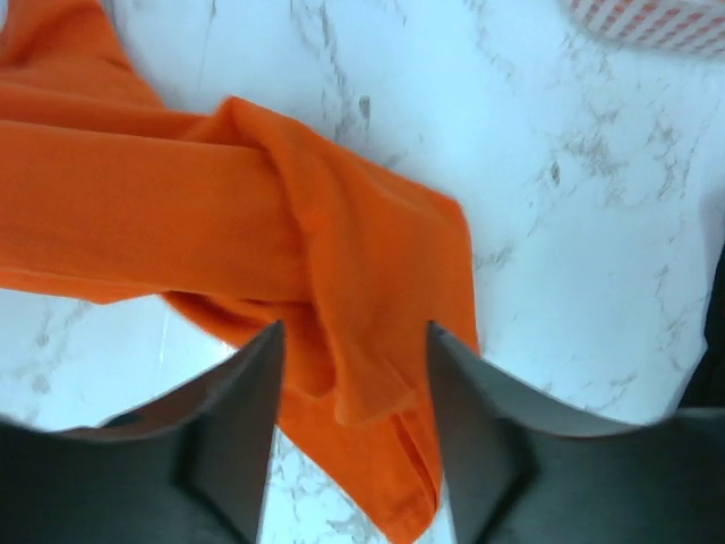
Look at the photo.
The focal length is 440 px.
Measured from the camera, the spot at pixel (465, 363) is 4.2 in away.
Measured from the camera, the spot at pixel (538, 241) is 11.0 in away.
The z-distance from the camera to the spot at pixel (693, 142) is 10.8 in.
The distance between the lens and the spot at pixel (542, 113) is 11.0 in.
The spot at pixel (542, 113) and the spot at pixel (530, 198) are 2.1 in apart.
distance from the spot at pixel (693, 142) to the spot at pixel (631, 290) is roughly 4.0 in
